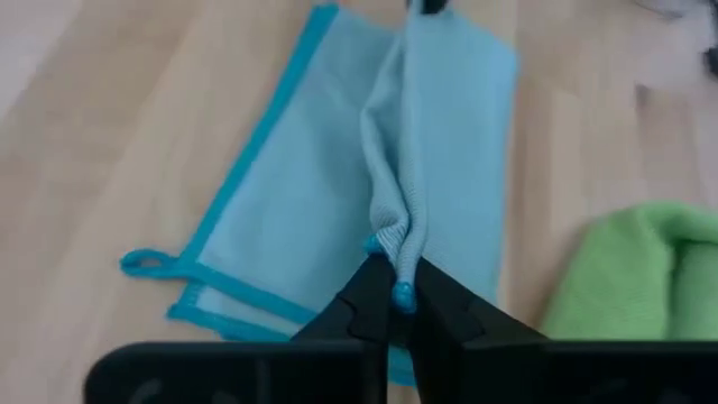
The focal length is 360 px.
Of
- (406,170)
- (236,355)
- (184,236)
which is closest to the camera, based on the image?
(236,355)

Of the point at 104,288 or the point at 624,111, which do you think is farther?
the point at 624,111

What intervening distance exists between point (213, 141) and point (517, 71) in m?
0.188

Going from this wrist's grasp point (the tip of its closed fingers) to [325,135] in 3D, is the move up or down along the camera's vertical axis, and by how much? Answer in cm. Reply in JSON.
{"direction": "up", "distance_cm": 5.3}

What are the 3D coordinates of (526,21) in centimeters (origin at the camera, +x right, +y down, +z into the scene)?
(11.5, -12.8, 25.1)

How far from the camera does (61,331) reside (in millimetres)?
129

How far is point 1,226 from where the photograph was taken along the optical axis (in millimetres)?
136

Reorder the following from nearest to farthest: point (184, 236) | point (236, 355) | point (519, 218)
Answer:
point (236, 355), point (184, 236), point (519, 218)

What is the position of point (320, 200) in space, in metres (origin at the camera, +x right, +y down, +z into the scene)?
(-0.019, -0.002, 0.165)

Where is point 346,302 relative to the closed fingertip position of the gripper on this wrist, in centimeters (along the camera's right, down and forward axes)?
(-1.3, 0.0, -3.8)

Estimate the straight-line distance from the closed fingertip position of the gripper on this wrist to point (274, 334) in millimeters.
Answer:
62

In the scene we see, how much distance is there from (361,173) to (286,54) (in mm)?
80

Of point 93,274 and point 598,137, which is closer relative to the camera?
point 93,274

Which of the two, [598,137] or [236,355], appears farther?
[598,137]

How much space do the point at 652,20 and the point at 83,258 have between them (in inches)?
16.15

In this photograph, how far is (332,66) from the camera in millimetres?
193

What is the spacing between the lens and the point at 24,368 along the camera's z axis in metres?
0.123

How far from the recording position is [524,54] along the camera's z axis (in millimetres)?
239

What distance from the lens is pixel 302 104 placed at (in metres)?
0.181

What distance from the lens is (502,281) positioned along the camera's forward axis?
0.176 meters

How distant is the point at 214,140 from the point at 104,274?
0.071 m

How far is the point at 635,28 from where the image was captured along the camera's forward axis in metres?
0.280

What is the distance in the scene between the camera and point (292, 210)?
161mm

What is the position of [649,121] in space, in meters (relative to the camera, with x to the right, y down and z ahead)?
(0.196, -0.057, 0.244)

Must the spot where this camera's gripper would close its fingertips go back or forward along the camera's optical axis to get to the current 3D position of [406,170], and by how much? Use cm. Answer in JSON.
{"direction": "forward", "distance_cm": 1.9}

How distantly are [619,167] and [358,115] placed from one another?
0.548ft

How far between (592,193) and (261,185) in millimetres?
185
